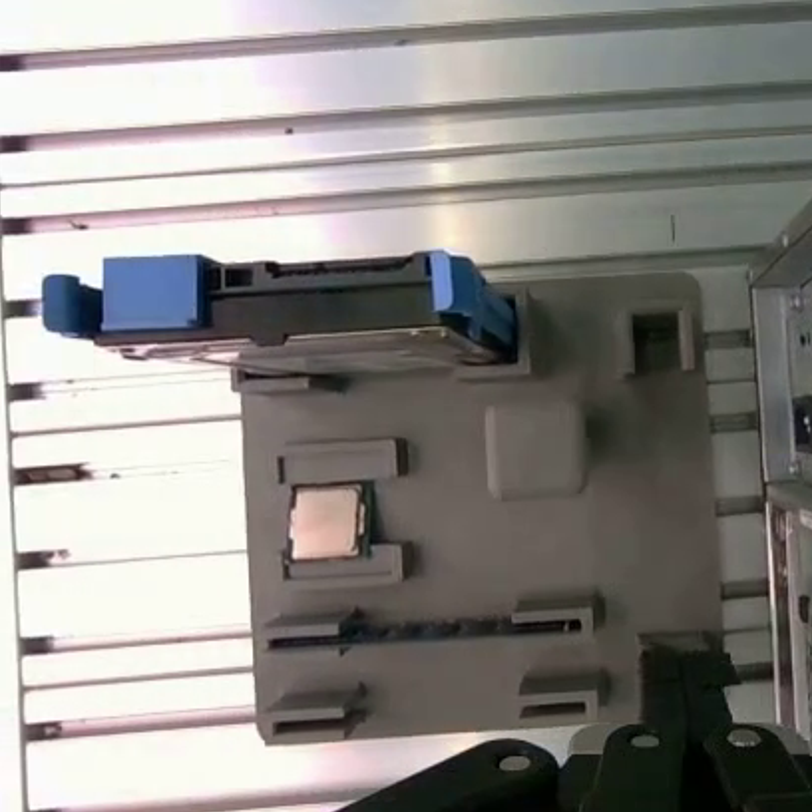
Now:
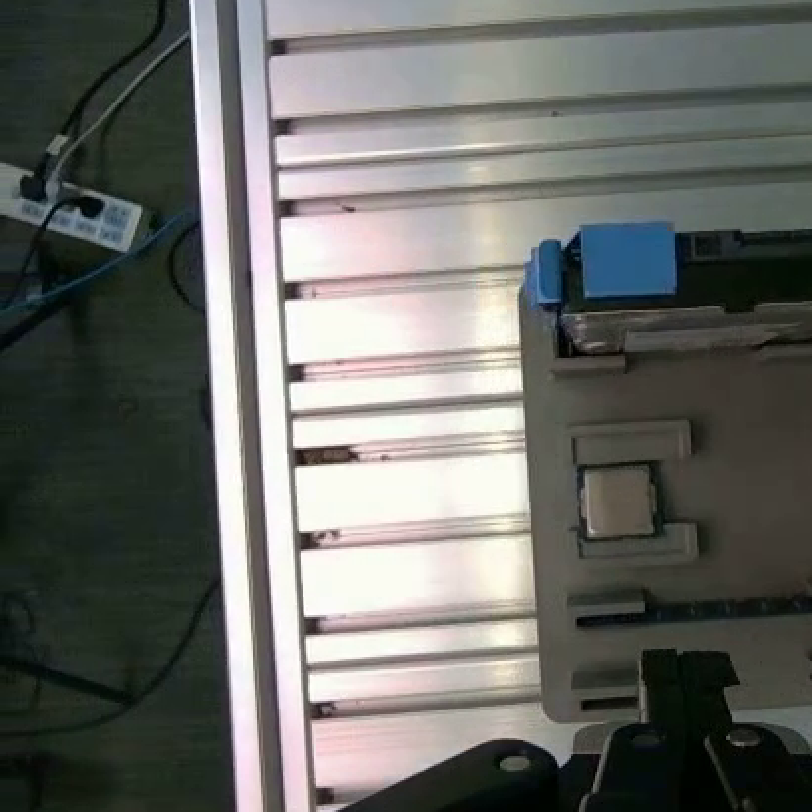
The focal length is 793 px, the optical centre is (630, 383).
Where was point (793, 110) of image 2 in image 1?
[522, 126]
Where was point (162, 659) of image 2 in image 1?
hidden
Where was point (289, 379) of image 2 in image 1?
[11, 398]
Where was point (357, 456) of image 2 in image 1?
[85, 475]
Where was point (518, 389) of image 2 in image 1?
[240, 407]
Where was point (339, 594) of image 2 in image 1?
[58, 614]
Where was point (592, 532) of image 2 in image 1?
[297, 553]
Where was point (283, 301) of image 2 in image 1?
[5, 320]
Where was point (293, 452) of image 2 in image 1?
[14, 472]
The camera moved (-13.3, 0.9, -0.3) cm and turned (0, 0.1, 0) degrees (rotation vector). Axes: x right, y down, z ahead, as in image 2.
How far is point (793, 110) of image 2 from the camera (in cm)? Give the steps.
Match in image 1: (522, 126)
Lens distortion: small
With the camera's turn undone = (522, 126) rotated by (0, -0.1, 0) degrees = (521, 126)
Shift in x = 521 - 793 = -272 px
Pixels from centre = 521 - 630 = -109 px
Depth = (focal length * move right - pixels from centre * move ahead) / shift = (793 * (-13.3) - (-109) * (-0.3)) / (-272) = (-10546.9 - 32.7) / (-272) = -10579.6 / (-272) = 38.9 cm
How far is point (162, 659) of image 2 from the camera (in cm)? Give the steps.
Match in image 1: hidden, so can't triangulate
Depth ~ 118.8 cm
